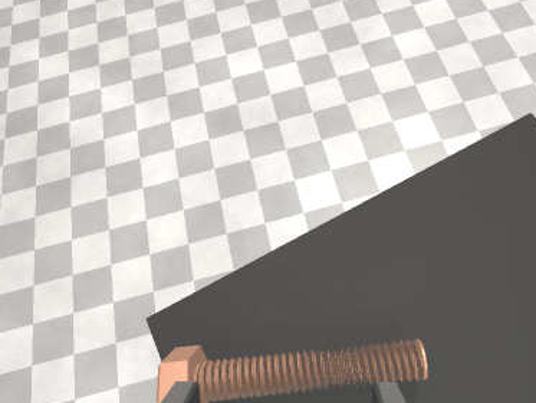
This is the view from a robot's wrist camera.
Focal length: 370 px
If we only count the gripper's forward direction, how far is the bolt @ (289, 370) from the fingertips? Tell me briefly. Around 2.8 cm to go.
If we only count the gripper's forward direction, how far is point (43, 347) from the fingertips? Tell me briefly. Around 6.6 cm to go.
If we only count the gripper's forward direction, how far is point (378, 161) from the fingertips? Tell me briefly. Around 12.0 cm to go.
